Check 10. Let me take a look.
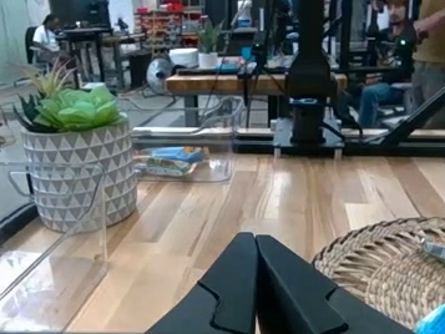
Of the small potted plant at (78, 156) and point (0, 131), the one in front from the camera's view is the small potted plant at (78, 156).
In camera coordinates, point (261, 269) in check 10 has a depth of 8.6 centimetres.
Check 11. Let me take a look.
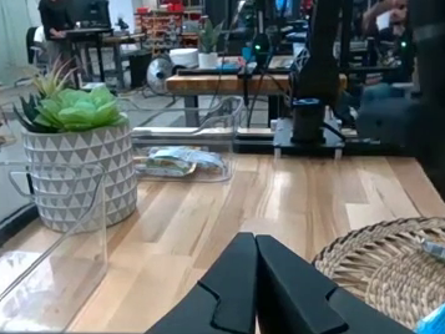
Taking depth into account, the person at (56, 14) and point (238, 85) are 395.6 centimetres apart.
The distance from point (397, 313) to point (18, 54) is 551.0 centimetres.
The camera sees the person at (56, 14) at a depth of 489.8 centimetres.
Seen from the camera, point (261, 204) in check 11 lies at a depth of 56.1 centimetres.
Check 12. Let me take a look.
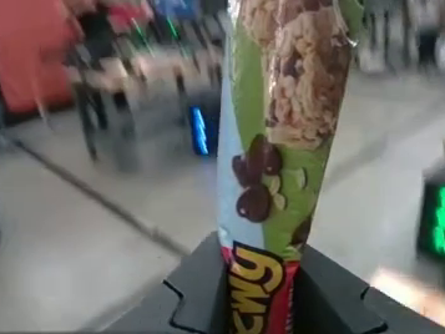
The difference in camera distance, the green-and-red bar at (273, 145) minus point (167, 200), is -309.8 centimetres.
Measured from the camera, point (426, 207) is 206.0 centimetres away.
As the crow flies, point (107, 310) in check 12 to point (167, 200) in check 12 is 119.4 centimetres.
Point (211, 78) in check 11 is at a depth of 186.5 centimetres.
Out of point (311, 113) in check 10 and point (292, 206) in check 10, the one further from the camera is point (311, 113) in check 10.
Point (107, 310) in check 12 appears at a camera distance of 210.8 centimetres.
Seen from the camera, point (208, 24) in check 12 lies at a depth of 444.3 centimetres.
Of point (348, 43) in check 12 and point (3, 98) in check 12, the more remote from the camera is point (3, 98) in check 12.
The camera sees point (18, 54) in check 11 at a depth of 493.9 centimetres.
